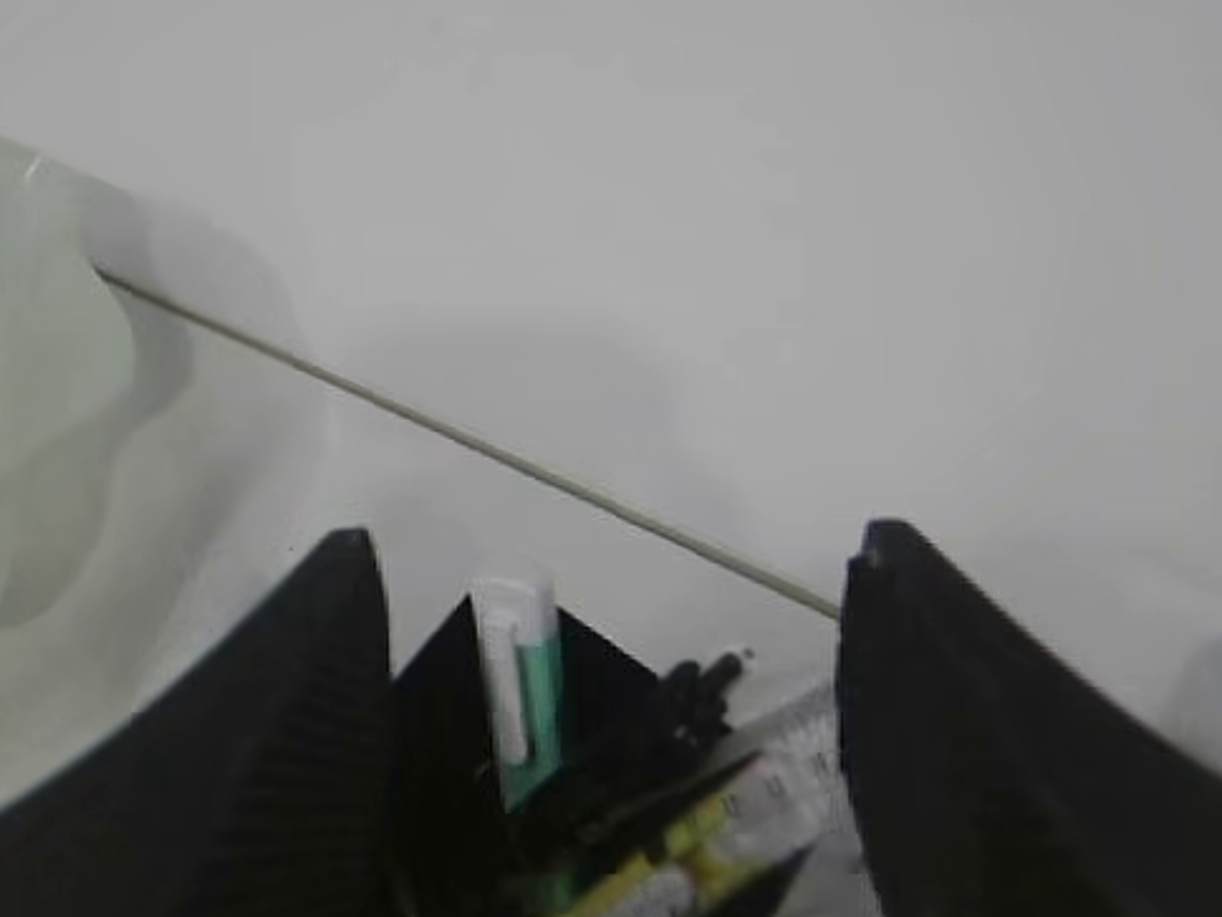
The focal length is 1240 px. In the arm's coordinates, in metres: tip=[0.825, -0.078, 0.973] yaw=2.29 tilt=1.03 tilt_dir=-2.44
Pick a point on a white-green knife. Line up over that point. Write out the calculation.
White-green knife: at (518, 675)
Where the gripper would land: (572, 834)
Gap right in the picture: about -0.011 m
Gap up in the picture: about 0.024 m
Picture right, in the arm's axes = (cos(yaw), sin(yaw)) = (cos(2.29), sin(2.29)) = (-0.659, 0.752)
Picture up, in the arm's axes = (-sin(yaw), cos(yaw)) = (-0.752, -0.659)
Move = gap right * picture right + gap up * picture up = -0.011 * (-0.659, 0.752) + 0.024 * (-0.752, -0.659) = (-0.011, -0.024) m
Target = tip + move = (0.825, -0.078) + (-0.011, -0.024) = (0.814, -0.102) m
Length of the move = sqrt((-0.011)^2 + (-0.024)^2) = 0.026 m
Lined up already (within 0.02 m)? 0.026 >= 0.02, so no
